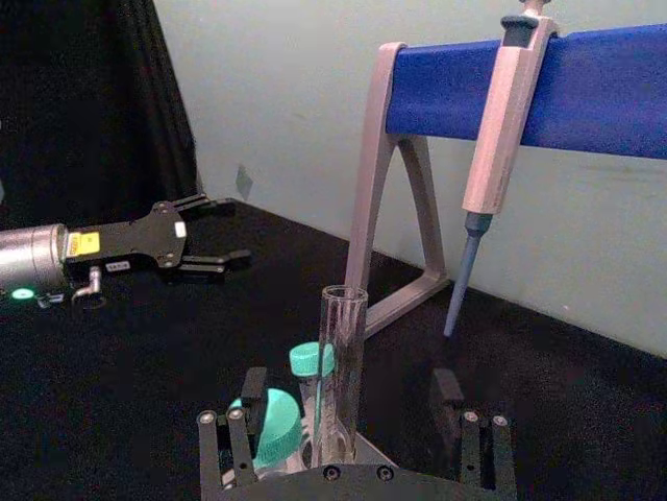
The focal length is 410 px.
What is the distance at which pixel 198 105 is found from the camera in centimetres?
87.4

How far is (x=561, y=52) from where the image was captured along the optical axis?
24.7 cm

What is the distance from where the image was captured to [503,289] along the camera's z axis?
1.536 feet

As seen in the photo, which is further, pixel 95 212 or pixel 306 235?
pixel 95 212

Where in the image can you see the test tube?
(342, 356)

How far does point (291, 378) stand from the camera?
1.251 ft

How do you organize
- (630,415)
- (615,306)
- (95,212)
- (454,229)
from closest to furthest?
(630,415)
(615,306)
(454,229)
(95,212)

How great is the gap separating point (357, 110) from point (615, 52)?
34.8 cm

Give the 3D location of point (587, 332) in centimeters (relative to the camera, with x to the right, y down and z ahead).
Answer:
(25.2, 8.0, 40.0)

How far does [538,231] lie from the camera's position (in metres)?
0.415

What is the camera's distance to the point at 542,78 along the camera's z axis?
0.838ft

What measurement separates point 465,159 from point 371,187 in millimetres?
147

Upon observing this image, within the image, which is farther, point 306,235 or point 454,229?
point 306,235

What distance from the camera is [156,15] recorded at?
0.854m

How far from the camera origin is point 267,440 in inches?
6.87

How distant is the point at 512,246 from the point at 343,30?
33.3 cm

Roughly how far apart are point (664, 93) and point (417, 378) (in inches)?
10.63

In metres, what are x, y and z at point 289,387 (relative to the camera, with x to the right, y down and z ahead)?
(-0.038, 0.124, 0.370)
